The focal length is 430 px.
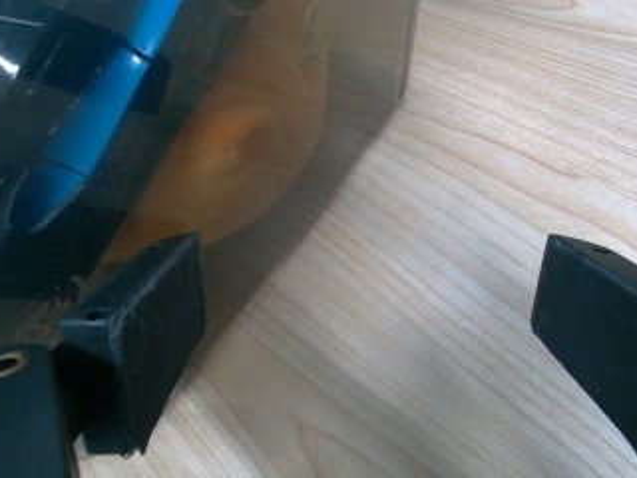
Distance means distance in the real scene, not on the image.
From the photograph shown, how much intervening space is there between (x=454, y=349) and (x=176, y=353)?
3.36 inches

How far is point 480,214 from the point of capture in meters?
0.15

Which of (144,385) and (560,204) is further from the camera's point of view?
(560,204)

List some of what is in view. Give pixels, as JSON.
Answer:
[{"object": "tub wall", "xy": [303, 120]}]

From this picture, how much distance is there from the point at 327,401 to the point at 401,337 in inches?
1.19

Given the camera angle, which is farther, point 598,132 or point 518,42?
point 518,42

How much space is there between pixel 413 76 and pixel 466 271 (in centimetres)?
10.0

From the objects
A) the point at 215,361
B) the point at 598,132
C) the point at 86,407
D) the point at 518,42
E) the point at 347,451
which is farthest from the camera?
the point at 518,42

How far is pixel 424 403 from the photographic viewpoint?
12.6cm

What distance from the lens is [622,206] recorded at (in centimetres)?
14.7

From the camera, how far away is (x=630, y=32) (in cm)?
18.8

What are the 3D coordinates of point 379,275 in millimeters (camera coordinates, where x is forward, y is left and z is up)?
(149, -21, -13)

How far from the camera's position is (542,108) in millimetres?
175

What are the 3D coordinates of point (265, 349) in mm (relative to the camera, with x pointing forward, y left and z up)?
(143, 17, -36)

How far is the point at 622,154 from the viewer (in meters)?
0.16

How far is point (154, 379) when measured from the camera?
7.5 centimetres

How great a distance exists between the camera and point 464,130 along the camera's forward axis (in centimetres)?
17.5

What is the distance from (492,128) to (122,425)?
164mm
